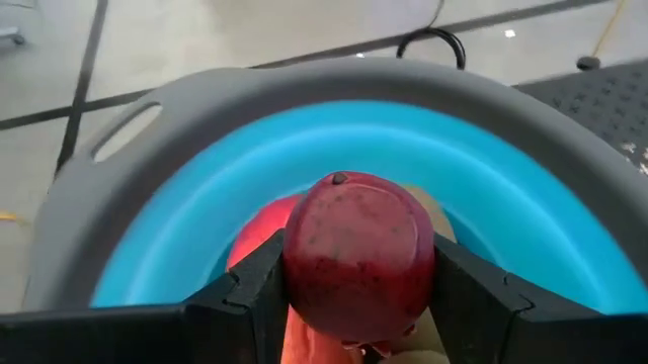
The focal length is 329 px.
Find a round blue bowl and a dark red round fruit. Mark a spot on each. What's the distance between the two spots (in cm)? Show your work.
Round blue bowl: pixel (506, 202), depth: about 13.1 cm
Dark red round fruit: pixel (356, 252), depth: about 8.0 cm
Difference across the image: about 6.5 cm
Depth difference = 13.1 - 8.0 = 5.1 cm
Distance = sqrt(difference across the image^2 + depth difference^2) = sqrt(6.5^2 + 5.1^2) = 8.3 cm
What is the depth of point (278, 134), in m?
0.145
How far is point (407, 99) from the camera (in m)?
0.134
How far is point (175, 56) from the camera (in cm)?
163.4
